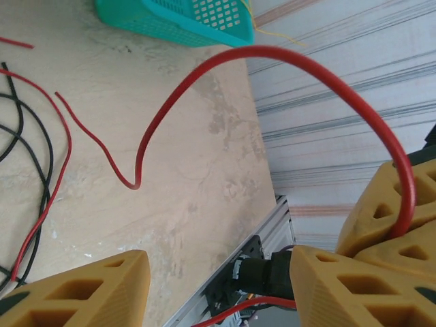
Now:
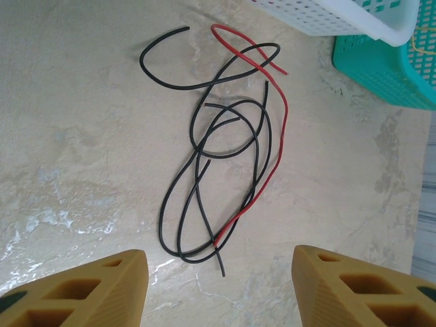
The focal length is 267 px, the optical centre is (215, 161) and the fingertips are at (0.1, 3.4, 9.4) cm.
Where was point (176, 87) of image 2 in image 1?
out of view
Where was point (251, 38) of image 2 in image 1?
out of view
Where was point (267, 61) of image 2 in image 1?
out of view
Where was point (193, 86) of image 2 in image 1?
out of view
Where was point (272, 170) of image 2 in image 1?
[64, 162]
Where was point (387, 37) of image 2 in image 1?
out of view
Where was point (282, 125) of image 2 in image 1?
[57, 108]
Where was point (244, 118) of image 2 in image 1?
out of view
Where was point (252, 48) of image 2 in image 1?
out of view
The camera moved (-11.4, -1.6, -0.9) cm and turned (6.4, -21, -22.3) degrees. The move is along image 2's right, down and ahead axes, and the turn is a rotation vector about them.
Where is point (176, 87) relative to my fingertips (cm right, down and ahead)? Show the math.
Same point in image 1: out of view, so can't triangulate
Depth by eye ≈ 24.4 cm
Right of the camera = (x − centre x) × depth / focal length = (176 − 215) × 24.4 / 267 = -3.6 cm
Down from the camera = (y − centre y) × depth / focal length = (87 − 161) × 24.4 / 267 = -6.8 cm
Offset = (right, down, depth) − fingertips = (-3.6, -6.8, 24.4) − (0.1, 3.4, 9.4) = (-3.7, -10.2, 15.0) cm
Between the fingers? no
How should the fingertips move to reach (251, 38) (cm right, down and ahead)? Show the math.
Same point in image 1: out of view, so can't triangulate
Depth by eye ≈ 29.4 cm
Right of the camera ≈ 4.0 cm
Down from the camera ≈ -13.7 cm
Offset = (right, down, depth) − fingertips = (4.0, -13.7, 29.4) − (0.1, 3.4, 9.4) = (3.9, -17.1, 20.0) cm
Between the fingers? no
